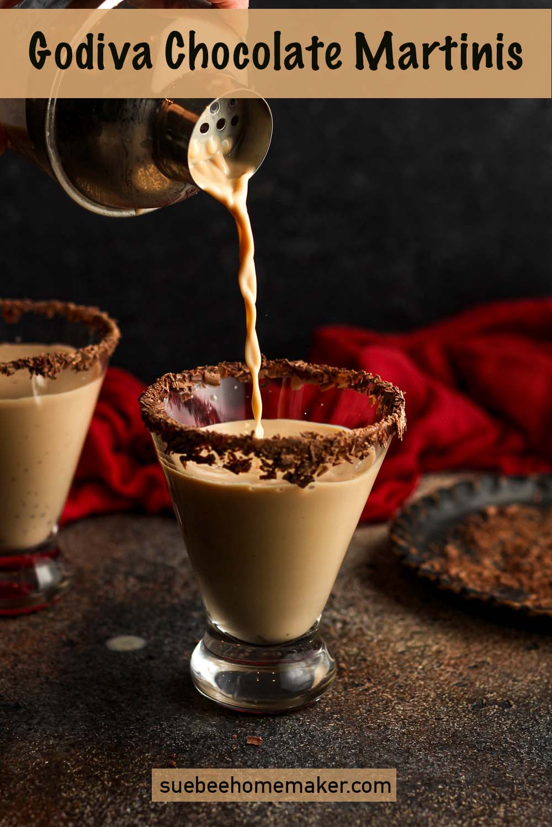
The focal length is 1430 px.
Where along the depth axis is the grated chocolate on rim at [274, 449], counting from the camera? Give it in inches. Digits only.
19.3
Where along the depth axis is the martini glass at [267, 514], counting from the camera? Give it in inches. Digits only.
20.0
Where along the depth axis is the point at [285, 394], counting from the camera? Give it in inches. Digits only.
22.5
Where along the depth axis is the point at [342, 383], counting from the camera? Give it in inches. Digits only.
22.1
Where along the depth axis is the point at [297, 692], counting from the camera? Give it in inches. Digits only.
21.2
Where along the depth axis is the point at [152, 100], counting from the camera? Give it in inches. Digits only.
20.3
